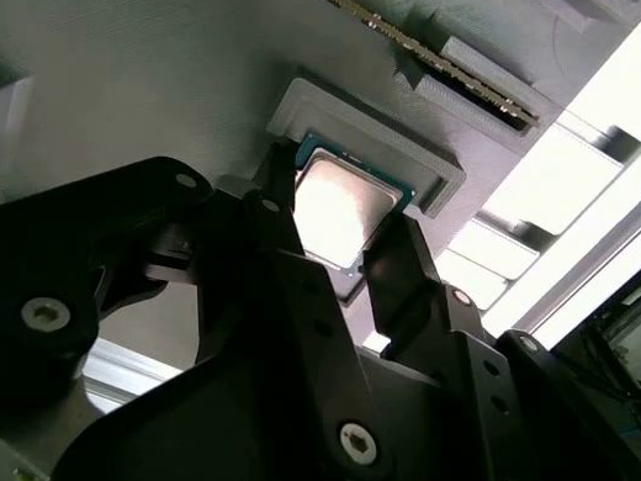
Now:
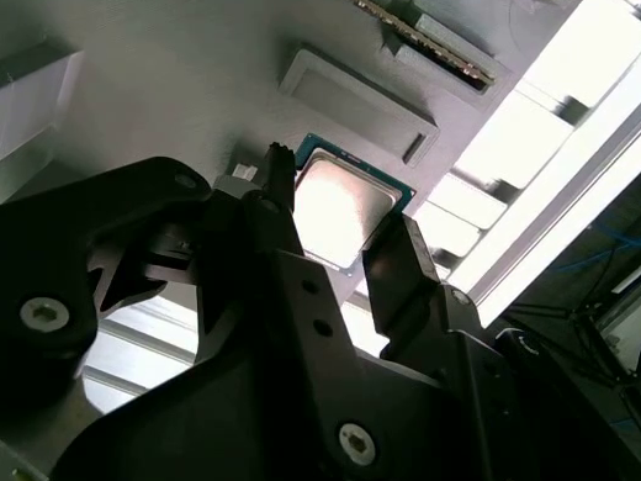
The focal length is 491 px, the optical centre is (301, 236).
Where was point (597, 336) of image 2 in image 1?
[605, 346]
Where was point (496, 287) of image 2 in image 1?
hidden
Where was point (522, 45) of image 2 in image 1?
[566, 70]
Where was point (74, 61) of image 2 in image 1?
[22, 87]
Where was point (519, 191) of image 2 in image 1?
[553, 238]
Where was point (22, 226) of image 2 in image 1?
on the gripper
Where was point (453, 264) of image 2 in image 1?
hidden
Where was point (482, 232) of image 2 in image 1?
[509, 282]
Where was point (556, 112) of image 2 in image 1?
[599, 146]
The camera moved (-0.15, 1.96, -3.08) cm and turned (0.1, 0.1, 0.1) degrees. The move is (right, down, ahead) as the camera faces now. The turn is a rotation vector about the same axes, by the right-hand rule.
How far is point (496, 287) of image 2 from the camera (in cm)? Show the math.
In image 1: hidden, so can't triangulate
Depth ≈ 23.3 cm
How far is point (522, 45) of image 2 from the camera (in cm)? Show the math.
In image 1: (566, 70)
Lens distortion: small
With the camera's turn undone = (566, 70) rotated by (-0.1, -0.1, -0.1) degrees = (564, 71)
Disparity in x = 564 - 522 = 42 px
Pixels from centre = 564 - 301 = 263 px
Depth = (focal length · move right - pixels from centre · move ahead) / disparity = (491 · (-0.15) - 263 · (-3.08)) / 42 = (-73.65 - (-810.04)) / 42 = 736.39 / 42 = 17.5 cm
